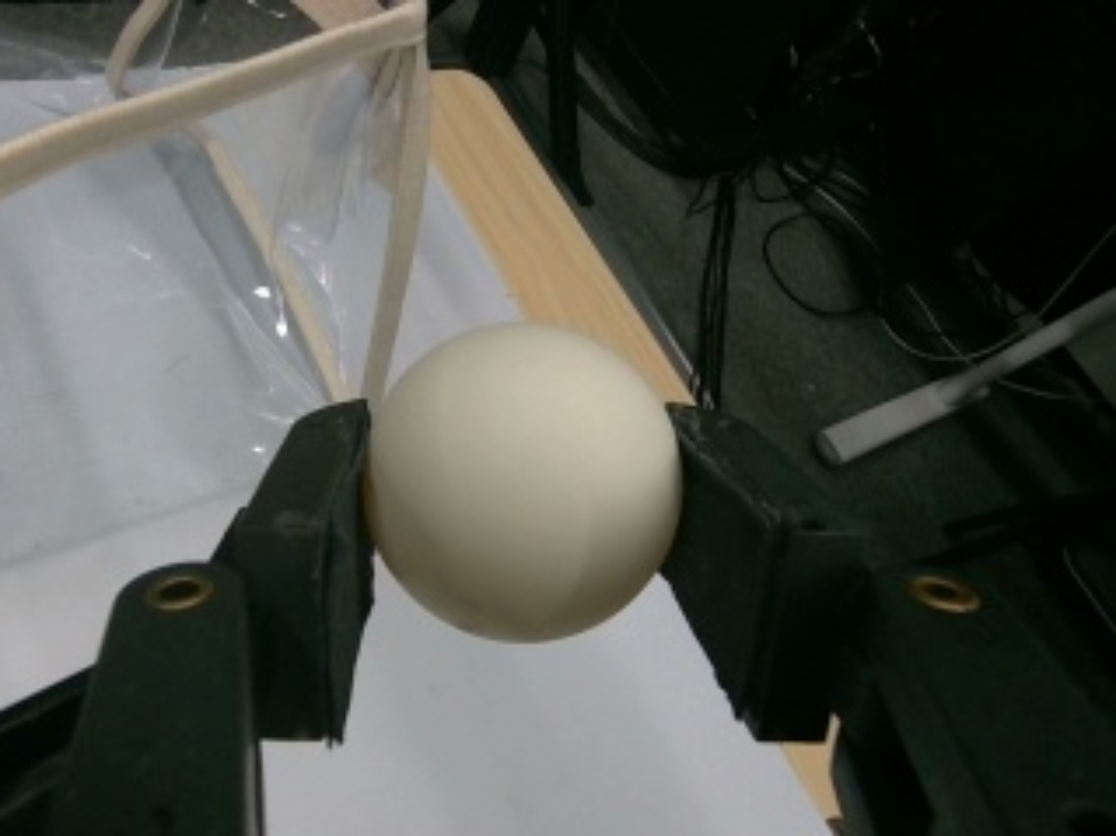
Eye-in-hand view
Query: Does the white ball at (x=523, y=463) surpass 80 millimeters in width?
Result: No.
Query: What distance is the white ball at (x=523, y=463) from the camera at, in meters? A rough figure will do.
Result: Approximately 0.08 meters.
